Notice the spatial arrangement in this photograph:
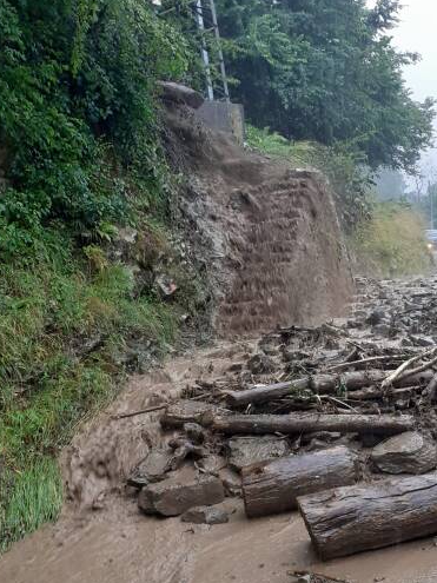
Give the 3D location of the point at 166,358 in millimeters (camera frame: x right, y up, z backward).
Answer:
(-637, -839, -6817)

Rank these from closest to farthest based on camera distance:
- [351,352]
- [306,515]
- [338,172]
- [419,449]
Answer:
[306,515]
[419,449]
[351,352]
[338,172]

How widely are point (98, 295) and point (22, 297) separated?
970 millimetres

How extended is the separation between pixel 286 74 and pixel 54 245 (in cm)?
1236

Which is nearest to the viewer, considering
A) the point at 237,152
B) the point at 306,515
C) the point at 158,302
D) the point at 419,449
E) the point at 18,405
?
the point at 306,515

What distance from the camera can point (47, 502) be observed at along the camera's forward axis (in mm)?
4107

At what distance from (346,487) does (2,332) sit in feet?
11.3

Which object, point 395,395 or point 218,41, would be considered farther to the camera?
point 218,41

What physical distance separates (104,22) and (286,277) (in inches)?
182

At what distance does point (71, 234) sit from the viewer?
7185 mm

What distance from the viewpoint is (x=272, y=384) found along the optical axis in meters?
5.24

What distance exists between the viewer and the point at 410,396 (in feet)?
16.0

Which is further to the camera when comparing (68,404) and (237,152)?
(237,152)

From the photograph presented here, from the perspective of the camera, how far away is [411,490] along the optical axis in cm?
313

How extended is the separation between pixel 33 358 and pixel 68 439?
957mm

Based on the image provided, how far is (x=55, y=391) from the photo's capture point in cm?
505

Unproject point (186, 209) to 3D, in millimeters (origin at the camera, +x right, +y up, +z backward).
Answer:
(-528, 1379, -9531)

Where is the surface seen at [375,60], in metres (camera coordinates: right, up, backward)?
(5.36, 7.83, -19.16)

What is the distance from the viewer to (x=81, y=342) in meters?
5.90

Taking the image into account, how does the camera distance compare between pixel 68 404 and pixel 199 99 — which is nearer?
pixel 68 404

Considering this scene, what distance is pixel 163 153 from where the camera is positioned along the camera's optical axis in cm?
978

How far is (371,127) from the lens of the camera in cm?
1910

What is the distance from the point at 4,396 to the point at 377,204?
18653 mm
